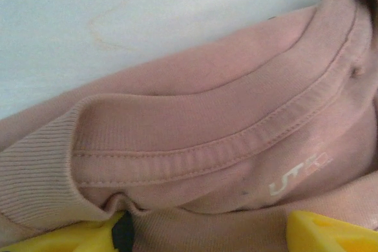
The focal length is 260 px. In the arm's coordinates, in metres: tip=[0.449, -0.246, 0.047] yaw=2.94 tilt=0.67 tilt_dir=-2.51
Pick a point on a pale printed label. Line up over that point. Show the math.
Pale printed label: at (299, 175)
Spot straight below the gripper: (209, 223)
Error right in the image ≈ 0.035 m
Error up in the image ≈ 0.016 m
Image right, in the arm's axes = (cos(yaw), sin(yaw)) = (cos(2.94), sin(2.94)) = (-0.980, 0.200)
Image up, in the arm's axes = (-sin(yaw), cos(yaw)) = (-0.200, -0.980)
Move = error right × image right + error up × image up = 0.035 × (-0.980, 0.200) + 0.016 × (-0.200, -0.980) = (-0.038, -0.009) m
Target = tip + move = (0.449, -0.246) + (-0.038, -0.009) = (0.411, -0.255) m
Distance to move = √((-0.038)² + (-0.009)²) = 0.039 m
Lined up to begin with (within 0.02 m)? 0.039 ≥ 0.02, so no
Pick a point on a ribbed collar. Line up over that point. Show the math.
Ribbed collar: at (211, 156)
Spot straight below the gripper: (209, 223)
Error right in the image ≈ -0.002 m
Error up in the image ≈ 0.025 m
Image right, in the arm's axes = (cos(yaw), sin(yaw)) = (cos(2.94), sin(2.94)) = (-0.980, 0.200)
Image up, in the arm's axes = (-sin(yaw), cos(yaw)) = (-0.200, -0.980)
Move = error right × image right + error up × image up = -0.002 × (-0.980, 0.200) + 0.025 × (-0.200, -0.980) = (-0.003, -0.025) m
Target = tip + move = (0.449, -0.246) + (-0.003, -0.025) = (0.446, -0.271) m
Distance to move = √((-0.003)² + (-0.025)²) = 0.025 m
Lined up to begin with (within 0.02 m)? 0.025 ≥ 0.02, so no
